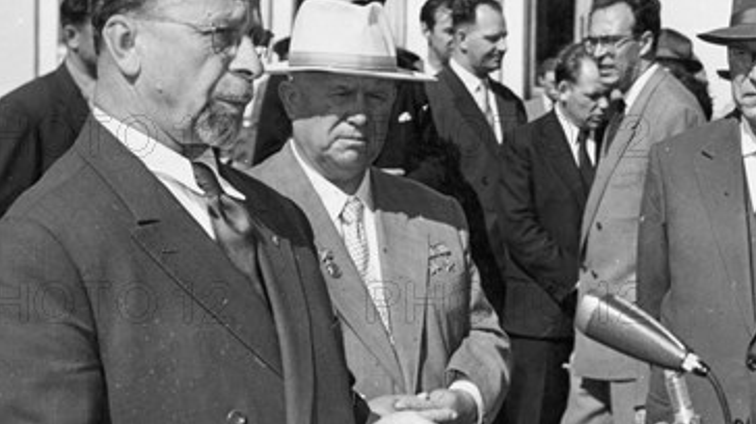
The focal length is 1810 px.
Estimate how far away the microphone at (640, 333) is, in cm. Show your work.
Edges: (576, 306), (705, 365)
True size across the line of sight ≈ 29.4 cm
Apparent size = √((705 - 576)² + (365 - 306)²) = 142 px
Depth = focal length · true size / apparent size = 1810 · 29.4 / 142 = 374.7 cm
